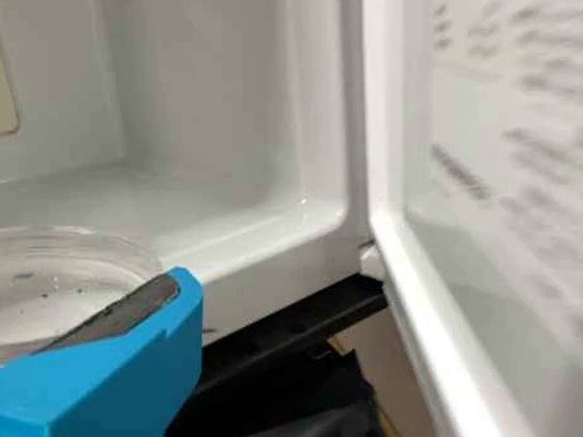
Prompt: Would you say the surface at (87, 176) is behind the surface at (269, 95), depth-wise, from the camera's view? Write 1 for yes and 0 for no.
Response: 1

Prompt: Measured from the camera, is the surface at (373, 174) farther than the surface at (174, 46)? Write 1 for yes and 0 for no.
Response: 0

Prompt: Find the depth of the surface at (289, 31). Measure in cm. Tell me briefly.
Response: Depth: 30.9 centimetres.

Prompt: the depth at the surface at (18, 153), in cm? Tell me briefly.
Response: 44.5 centimetres or so.

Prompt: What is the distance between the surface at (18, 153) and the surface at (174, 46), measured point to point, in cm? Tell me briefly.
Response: They're about 15.9 centimetres apart.

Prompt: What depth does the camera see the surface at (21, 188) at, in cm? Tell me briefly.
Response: About 43.1 centimetres from the camera.

